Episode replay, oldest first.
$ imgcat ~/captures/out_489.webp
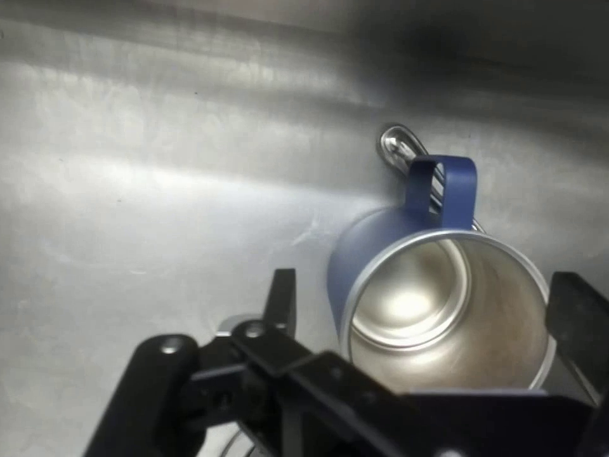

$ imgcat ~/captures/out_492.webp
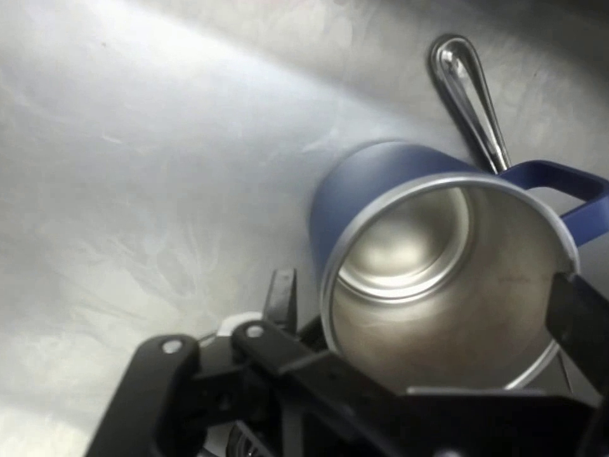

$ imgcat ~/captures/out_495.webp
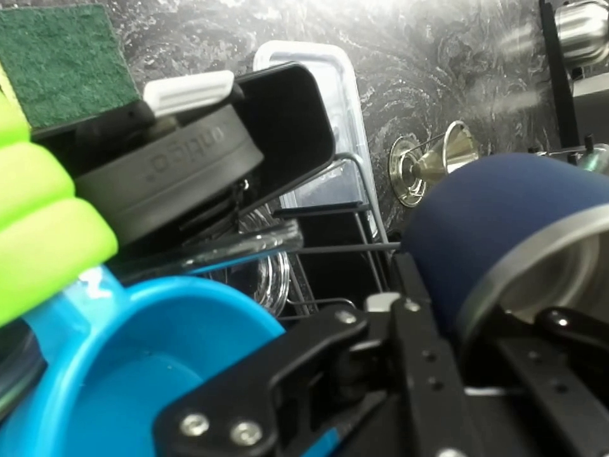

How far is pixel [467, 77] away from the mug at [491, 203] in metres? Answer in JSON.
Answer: {"result_m": 0.783}
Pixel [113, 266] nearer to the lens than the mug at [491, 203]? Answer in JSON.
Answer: {"result": false}
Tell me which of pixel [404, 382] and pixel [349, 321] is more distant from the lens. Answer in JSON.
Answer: {"result": "pixel [349, 321]"}
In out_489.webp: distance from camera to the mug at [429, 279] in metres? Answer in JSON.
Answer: {"result_m": 0.277}
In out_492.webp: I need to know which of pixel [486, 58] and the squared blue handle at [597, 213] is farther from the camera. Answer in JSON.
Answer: {"result": "pixel [486, 58]"}
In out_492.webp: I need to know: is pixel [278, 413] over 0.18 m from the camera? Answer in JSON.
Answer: {"result": false}
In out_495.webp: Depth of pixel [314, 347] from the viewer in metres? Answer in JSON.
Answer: {"result_m": 0.107}
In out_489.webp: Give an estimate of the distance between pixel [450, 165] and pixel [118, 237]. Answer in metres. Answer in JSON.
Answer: {"result_m": 0.187}
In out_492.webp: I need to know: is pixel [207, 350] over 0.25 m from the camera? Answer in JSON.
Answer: {"result": false}
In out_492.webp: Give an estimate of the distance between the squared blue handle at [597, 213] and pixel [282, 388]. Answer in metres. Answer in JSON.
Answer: {"result_m": 0.147}
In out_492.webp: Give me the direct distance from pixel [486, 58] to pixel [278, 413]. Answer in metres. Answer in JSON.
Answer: {"result_m": 0.194}
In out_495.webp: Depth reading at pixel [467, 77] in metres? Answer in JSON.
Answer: {"result_m": 0.829}
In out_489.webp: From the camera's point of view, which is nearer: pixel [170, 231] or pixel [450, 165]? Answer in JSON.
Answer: {"result": "pixel [450, 165]"}
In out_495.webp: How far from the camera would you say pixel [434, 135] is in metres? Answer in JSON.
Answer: {"result_m": 0.725}
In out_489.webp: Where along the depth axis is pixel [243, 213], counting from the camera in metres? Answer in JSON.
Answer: {"result_m": 0.271}
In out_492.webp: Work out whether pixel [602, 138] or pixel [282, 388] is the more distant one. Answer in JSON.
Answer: {"result": "pixel [602, 138]"}
